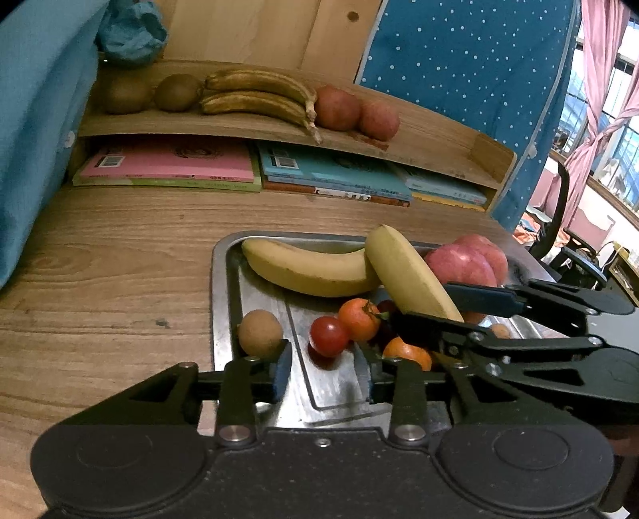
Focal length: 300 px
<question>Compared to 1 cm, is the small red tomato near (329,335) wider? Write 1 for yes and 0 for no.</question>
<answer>1</answer>
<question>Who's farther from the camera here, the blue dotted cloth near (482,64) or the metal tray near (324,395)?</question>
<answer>The blue dotted cloth.</answer>
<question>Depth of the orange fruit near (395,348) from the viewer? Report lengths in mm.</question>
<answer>About 178 mm.</answer>
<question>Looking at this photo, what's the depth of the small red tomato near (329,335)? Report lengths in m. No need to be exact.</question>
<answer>About 0.18 m.</answer>
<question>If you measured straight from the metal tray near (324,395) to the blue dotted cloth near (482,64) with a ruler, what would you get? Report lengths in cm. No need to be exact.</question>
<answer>About 61 cm.</answer>
